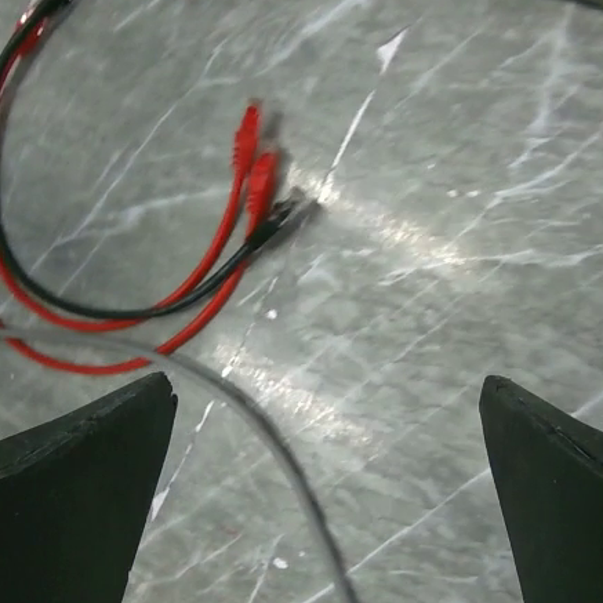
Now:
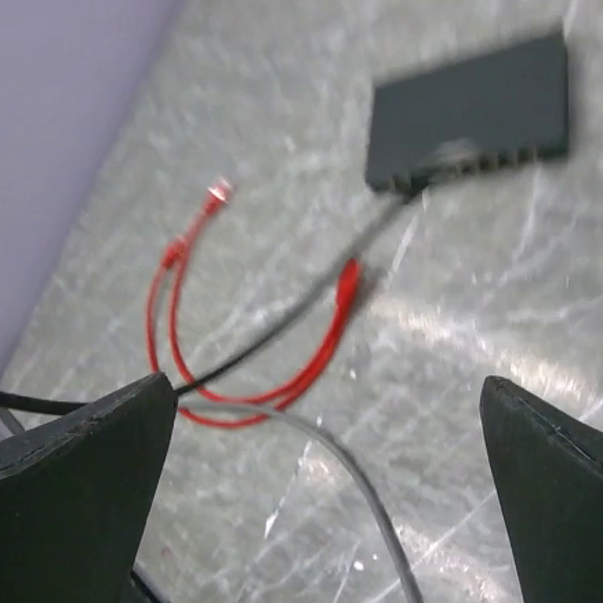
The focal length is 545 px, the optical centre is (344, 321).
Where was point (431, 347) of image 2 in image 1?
[386, 286]
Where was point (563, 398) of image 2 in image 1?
[565, 375]
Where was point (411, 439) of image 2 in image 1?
[355, 411]
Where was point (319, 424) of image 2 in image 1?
[224, 378]
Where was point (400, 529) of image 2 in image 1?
[336, 523]
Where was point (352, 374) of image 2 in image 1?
[271, 313]
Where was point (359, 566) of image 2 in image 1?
[280, 564]
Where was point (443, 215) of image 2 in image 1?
[413, 89]
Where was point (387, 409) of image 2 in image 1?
[321, 367]
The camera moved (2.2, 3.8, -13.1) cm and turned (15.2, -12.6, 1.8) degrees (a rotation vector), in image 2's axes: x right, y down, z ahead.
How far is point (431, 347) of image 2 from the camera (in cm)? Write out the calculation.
In image 1: (386, 286)
Lens distortion: small
With the camera's turn undone = (386, 286) rotated by (-15.2, 12.6, -1.8) degrees = (515, 431)
Parallax in x = 515 - 431 = 84 px
Pixels from centre = 515 - 344 = 171 px
Depth = (focal length × move right - pixels from centre × move ahead) / parallax = (545 × 2.2 - 171 × (-13.1)) / 84 = (1199 - (-2240.1)) / 84 = 3439.1 / 84 = 40.9 cm
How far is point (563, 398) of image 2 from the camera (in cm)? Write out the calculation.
In image 1: (565, 375)
Lens distortion: small
With the camera's turn undone = (565, 375) rotated by (-15.2, 12.6, -1.8) degrees = (748, 537)
Parallax in x = 748 - 563 = 185 px
Pixels from centre = 748 - 344 = 404 px
Depth = (focal length × move right - pixels from centre × move ahead) / parallax = (545 × 2.2 - 404 × (-13.1)) / 185 = (1199 - (-5292.4)) / 185 = 6491.4 / 185 = 35.1 cm
